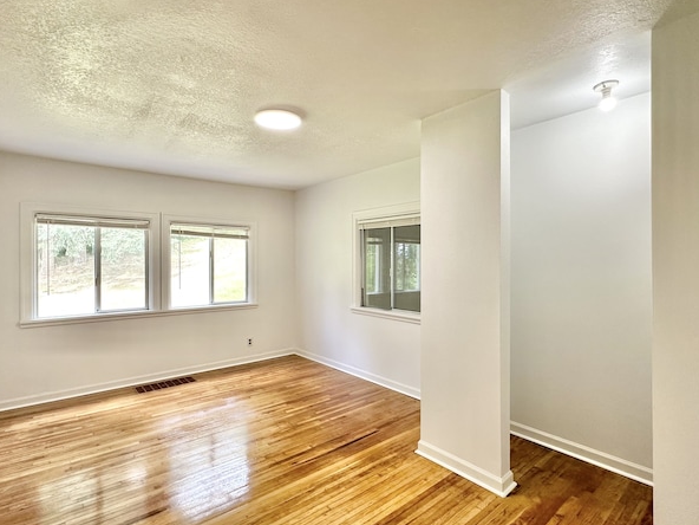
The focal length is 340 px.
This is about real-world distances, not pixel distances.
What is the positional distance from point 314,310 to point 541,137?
362 centimetres

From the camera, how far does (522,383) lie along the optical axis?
2915 mm

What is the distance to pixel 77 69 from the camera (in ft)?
6.34

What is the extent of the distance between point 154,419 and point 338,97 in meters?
3.26

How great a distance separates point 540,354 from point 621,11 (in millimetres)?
2280

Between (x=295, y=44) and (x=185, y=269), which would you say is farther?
(x=185, y=269)

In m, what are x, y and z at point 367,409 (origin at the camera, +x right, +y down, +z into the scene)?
(0.18, 1.47, 3.46)

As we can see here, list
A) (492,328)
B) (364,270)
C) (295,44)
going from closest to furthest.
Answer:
(295,44) < (492,328) < (364,270)

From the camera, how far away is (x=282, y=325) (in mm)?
5453

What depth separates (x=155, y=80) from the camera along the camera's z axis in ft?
6.85

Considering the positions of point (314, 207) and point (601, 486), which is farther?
point (314, 207)

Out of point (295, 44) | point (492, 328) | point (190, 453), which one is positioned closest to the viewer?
point (295, 44)

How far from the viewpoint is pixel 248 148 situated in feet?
11.2

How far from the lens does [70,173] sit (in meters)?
3.76

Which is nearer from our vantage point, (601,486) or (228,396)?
(601,486)

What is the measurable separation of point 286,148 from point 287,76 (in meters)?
1.40

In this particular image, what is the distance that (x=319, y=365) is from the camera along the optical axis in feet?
16.1

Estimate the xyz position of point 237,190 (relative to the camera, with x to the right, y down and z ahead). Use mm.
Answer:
(-1625, -1041, 4982)

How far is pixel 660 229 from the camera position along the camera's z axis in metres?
1.62

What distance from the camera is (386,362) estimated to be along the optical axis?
4.09m

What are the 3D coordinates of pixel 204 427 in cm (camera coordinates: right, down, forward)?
(-129, 147, 307)

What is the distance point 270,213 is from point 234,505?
3969mm

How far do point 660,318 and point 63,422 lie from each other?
4.52 meters
